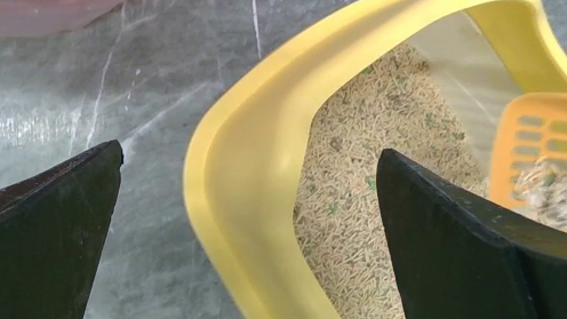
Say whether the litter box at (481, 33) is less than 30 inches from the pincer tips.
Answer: Yes.
